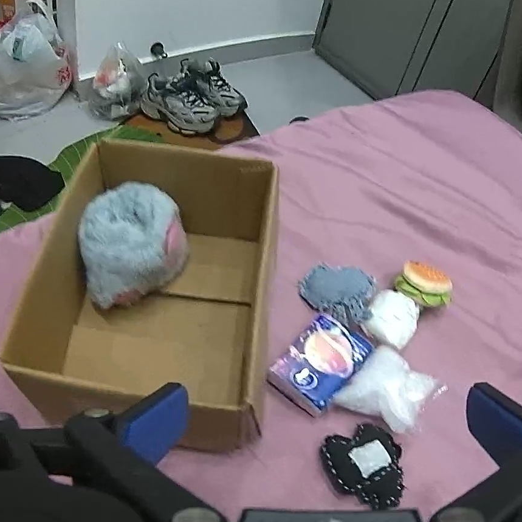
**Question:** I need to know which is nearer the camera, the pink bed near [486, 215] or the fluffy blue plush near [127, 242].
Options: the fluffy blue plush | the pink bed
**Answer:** the fluffy blue plush

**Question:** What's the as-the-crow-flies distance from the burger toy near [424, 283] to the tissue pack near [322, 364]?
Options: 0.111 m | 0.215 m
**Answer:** 0.111 m

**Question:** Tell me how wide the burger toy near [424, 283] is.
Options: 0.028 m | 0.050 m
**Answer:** 0.050 m

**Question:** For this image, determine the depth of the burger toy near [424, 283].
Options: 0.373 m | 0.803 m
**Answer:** 0.373 m

